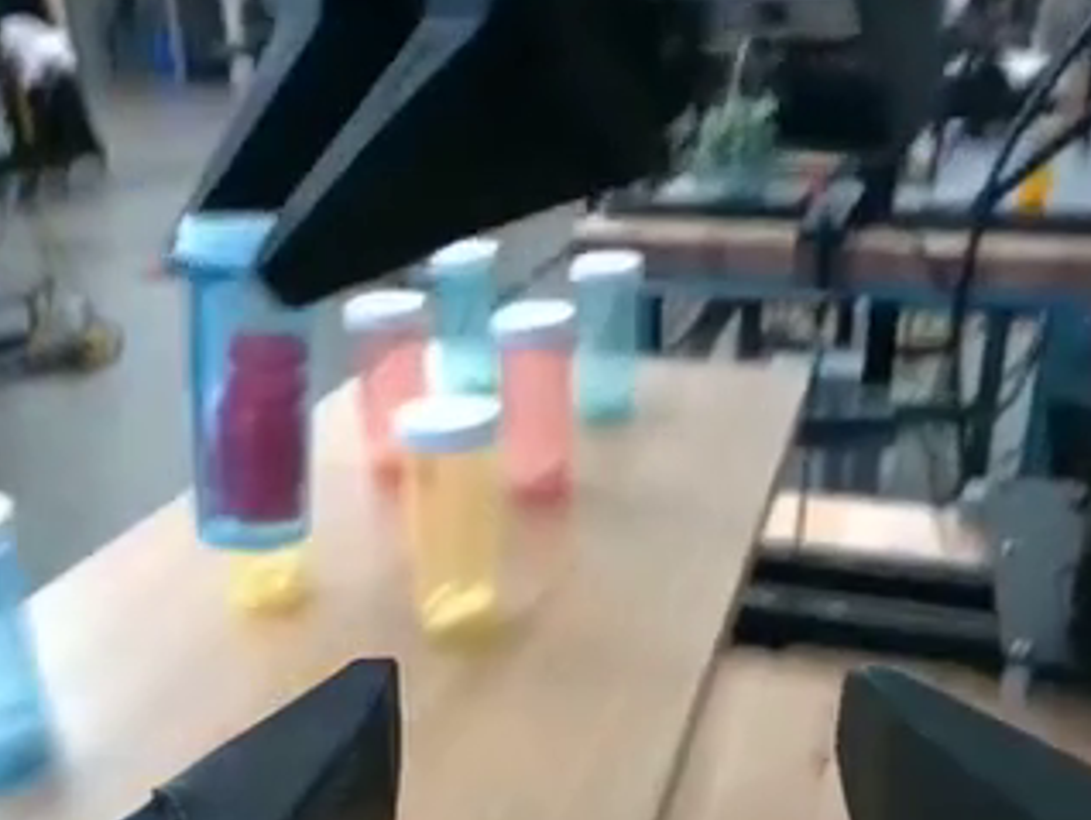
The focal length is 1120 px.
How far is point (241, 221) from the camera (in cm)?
22.5
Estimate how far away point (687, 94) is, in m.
0.232
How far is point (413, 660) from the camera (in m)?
0.283
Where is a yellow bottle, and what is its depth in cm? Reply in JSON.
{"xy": [444, 427], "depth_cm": 26.9}
